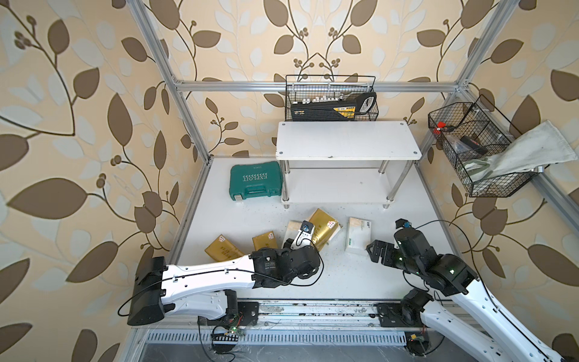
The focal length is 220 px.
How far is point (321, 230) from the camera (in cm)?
72.5
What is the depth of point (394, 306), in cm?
76.2
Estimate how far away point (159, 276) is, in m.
0.479
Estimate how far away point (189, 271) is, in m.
0.453
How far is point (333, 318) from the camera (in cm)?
75.1
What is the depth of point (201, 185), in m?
1.141
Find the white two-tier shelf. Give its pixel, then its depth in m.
(390, 143), 0.793 m
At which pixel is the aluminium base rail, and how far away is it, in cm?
(329, 318), 75.3 cm
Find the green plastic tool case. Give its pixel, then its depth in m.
(259, 180), 1.069 m
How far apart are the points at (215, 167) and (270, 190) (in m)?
0.383
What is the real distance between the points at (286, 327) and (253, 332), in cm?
11.0
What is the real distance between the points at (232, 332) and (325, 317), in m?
0.306
